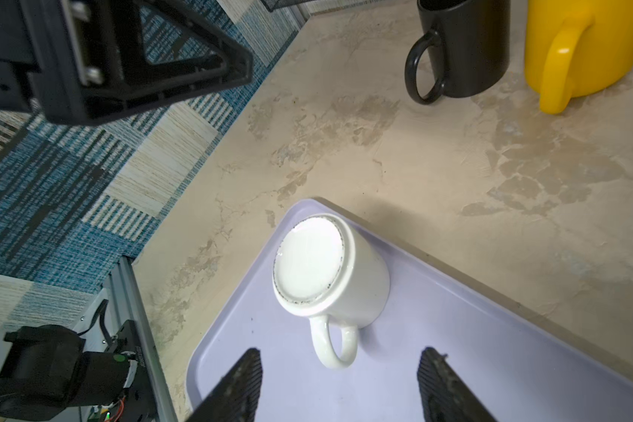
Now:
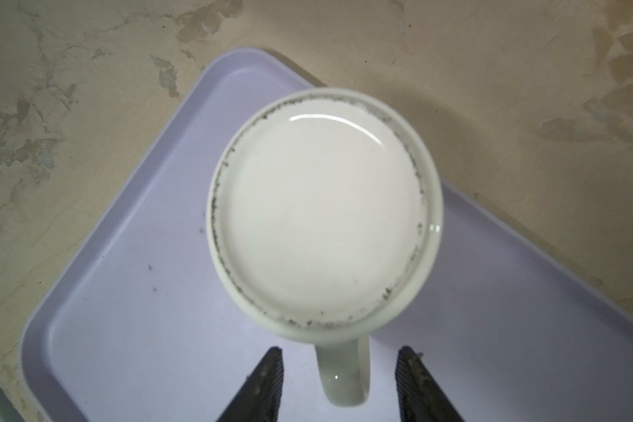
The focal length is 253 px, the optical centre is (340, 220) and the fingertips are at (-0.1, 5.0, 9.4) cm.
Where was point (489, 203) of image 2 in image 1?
[436, 259]
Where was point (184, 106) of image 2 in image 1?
[276, 230]
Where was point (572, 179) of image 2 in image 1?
[487, 237]
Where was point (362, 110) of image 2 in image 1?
[325, 219]
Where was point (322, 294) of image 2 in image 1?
[308, 291]
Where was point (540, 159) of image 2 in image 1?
[464, 229]
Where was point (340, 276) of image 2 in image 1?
[314, 283]
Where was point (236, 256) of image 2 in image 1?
[281, 282]
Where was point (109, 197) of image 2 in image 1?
[238, 283]
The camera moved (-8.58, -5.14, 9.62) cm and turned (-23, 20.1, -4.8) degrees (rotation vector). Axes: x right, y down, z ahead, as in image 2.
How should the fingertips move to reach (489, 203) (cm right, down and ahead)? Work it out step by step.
Match in image 1: (436, 259)
Lens distortion: small
With the camera's turn undone = (436, 259) rotated by (23, -20.1, 4.8) degrees = (344, 160)
Disparity in x = 344 - 489 = -145 px
Pixels from centre = 344 - 340 = 4 px
Depth = (focal length * move right - pixels from centre * move ahead) / disparity = (253 * (-8.58) - 4 * 9.62) / (-145) = (-2170.74 - 38.48) / (-145) = -2209.22 / (-145) = 15.2 cm
Right of the camera = (x - centre x) * depth / focal length = (489 - 340) * 15.2 / 253 = 9.0 cm
Down from the camera = (y - centre y) * depth / focal length = (203 - 220) * 15.2 / 253 = -1.0 cm
Offset = (right, down, depth) - fingertips = (9.0, -1.0, 15.2) - (-0.1, 5.0, 9.4) = (9.1, -6.0, 5.8) cm
Is that point where the fingertips would close? no
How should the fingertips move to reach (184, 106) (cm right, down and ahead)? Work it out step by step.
Match in image 1: (276, 230)
Lens distortion: small
With the camera's turn undone = (276, 230) rotated by (23, -20.1, 4.8) degrees = (160, 103)
Disparity in x = 160 - 184 = -24 px
Pixels from centre = 160 - 340 = -180 px
Depth = (focal length * move right - pixels from centre * move ahead) / disparity = (253 * (-8.58) - (-180) * 9.62) / (-24) = (-2170.74 - (-1731.6)) / (-24) = -439.14 / (-24) = 18.3 cm
Right of the camera ≈ -11.2 cm
Down from the camera ≈ -7.8 cm
Offset = (right, down, depth) - fingertips = (-11.2, -7.8, 18.3) - (-0.1, 5.0, 9.4) = (-11.1, -12.8, 8.9) cm
Is that point where the fingertips would close? no
